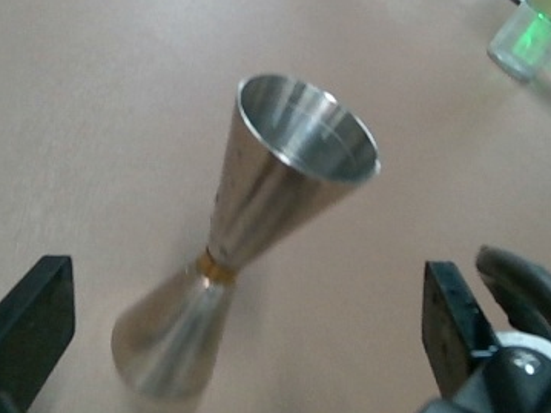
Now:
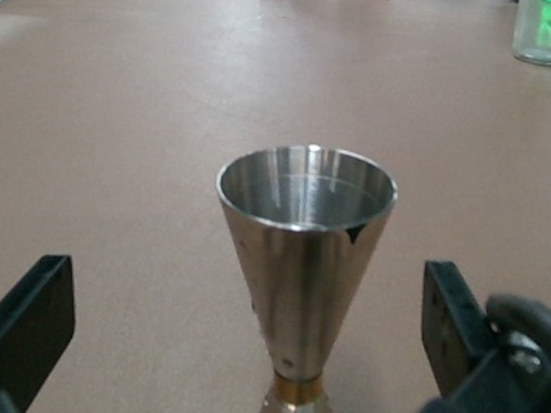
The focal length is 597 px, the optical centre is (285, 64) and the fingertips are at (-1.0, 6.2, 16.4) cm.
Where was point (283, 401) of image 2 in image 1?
[201, 274]
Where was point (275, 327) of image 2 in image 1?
[232, 224]
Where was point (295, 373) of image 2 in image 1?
[223, 260]
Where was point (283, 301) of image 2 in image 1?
[248, 208]
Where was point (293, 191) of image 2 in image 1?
[293, 122]
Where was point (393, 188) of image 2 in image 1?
[375, 166]
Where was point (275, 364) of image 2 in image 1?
[211, 247]
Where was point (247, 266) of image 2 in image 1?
[233, 169]
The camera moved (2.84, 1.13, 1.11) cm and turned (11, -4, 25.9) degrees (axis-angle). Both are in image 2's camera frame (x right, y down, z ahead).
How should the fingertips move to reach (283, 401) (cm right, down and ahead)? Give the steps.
In image 1: (201, 274)
Lens distortion: small
Corrected for the turn = (201, 274) rotated by (-11, 4, -25.9) degrees = (372, 418)
Shift in x = 372 - 283 = 89 px
Pixels from centre = 372 - 285 = 87 px
Depth = (focal length × move right - pixels from centre × move ahead) / shift = (597 × 2.84 - 87 × 1.11) / 89 = (1695.48 - 96.57) / 89 = 1598.91 / 89 = 18.0 cm
Right of the camera = (x - centre x) × depth / focal length = (283 - 285) × 18.0 / 597 = -0.1 cm
Down from the camera = (y - centre y) × depth / focal length = (401 - 64) × 18.0 / 597 = 10.2 cm
Offset = (right, down, depth) - fingertips = (-0.1, 10.2, 18.0) - (-1.0, 6.2, 16.4) = (0.9, 4.0, 1.6) cm
Is that point where the fingertips would close? no
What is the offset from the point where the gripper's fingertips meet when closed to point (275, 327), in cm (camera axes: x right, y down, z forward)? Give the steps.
In image 1: (232, 224)
Lens distortion: small
Corrected for the turn = (232, 224) rotated by (-11, 4, -25.9) degrees = (378, 350)
Shift in x = 378 - 275 = 103 px
Pixels from centre = 378 - 285 = 93 px
Depth = (focal length × move right - pixels from centre × move ahead) / shift = (597 × 2.84 - 93 × 1.11) / 103 = (1695.48 - 103.23) / 103 = 1592.25 / 103 = 15.5 cm
Right of the camera = (x - centre x) × depth / focal length = (275 - 285) × 15.5 / 597 = -0.3 cm
Down from the camera = (y - centre y) × depth / focal length = (327 - 64) × 15.5 / 597 = 6.8 cm
Offset = (right, down, depth) - fingertips = (-0.3, 6.8, 15.5) - (-1.0, 6.2, 16.4) = (0.7, 0.6, -0.9) cm
Is that point where the fingertips would close? yes
